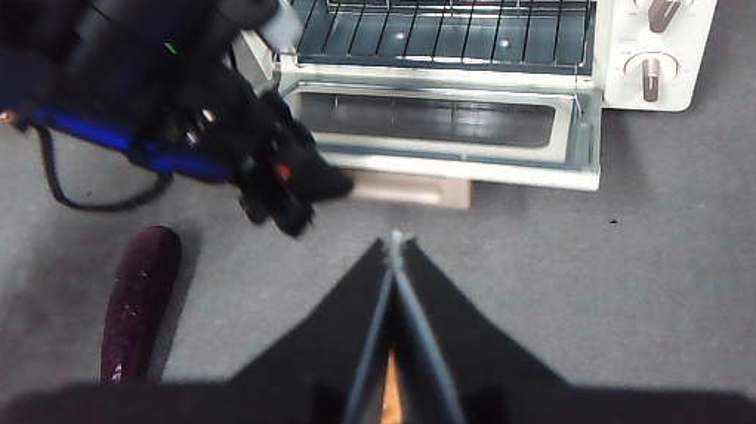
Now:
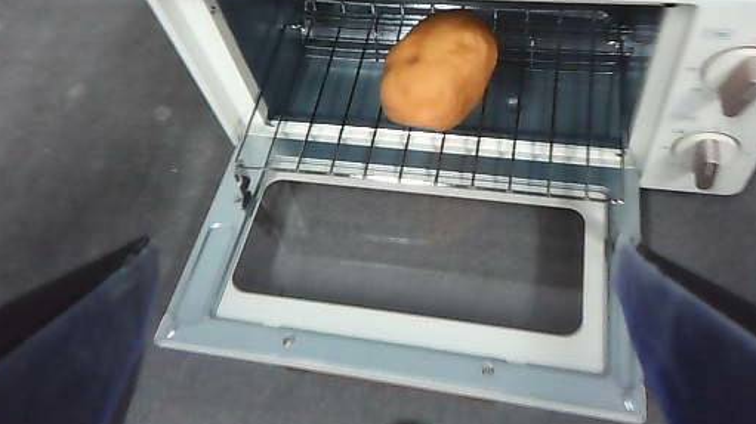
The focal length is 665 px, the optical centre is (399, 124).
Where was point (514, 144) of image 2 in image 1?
[504, 74]
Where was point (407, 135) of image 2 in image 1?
[415, 70]
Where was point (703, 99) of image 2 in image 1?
[639, 22]
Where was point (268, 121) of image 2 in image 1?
[299, 64]
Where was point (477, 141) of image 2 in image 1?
[472, 73]
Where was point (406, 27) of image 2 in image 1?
out of view
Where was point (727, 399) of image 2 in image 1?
on the gripper
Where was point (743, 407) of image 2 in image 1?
on the gripper
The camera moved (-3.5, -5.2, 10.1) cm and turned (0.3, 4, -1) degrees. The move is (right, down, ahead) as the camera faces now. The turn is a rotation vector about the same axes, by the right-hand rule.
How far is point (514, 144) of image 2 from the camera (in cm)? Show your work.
Same point in image 1: (504, 74)
Lens distortion: small
Corrected for the turn = (504, 74) rotated by (-0.3, -4, 1) degrees = (458, 79)
Shift in y = 79 - 144 = -65 px
Pixels from centre = 79 - 124 = -45 px
Depth = (focal length * move down - pixels from centre * move ahead) / shift = (665 * (-5.2) - (-45) * 10.1) / (-65) = (-3458 - (-454.5)) / (-65) = -3003.5 / (-65) = 46.2 cm
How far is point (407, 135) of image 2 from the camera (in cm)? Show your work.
Same point in image 1: (415, 70)
Lens distortion: small
Corrected for the turn = (415, 70) rotated by (-0.3, -4, 1) degrees = (369, 73)
Shift in y = 73 - 135 = -62 px
Pixels from centre = 73 - 124 = -51 px
Depth = (focal length * move down - pixels from centre * move ahead) / shift = (665 * (-5.2) - (-51) * 10.1) / (-62) = (-3458 - (-515.1)) / (-62) = -2942.9 / (-62) = 47.5 cm
